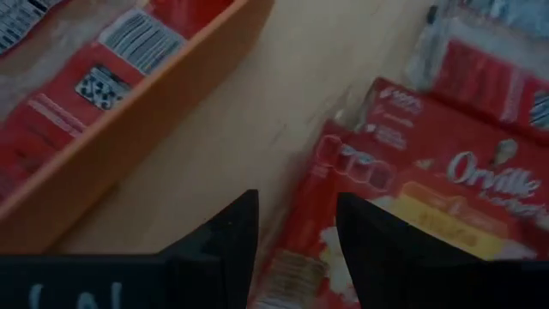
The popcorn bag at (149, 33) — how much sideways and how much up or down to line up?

Left by 7.7 centimeters, up by 6.7 centimeters.

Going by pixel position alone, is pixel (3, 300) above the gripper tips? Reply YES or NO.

NO.

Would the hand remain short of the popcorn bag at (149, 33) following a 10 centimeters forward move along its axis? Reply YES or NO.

NO.

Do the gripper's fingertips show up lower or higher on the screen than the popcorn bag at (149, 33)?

Lower.

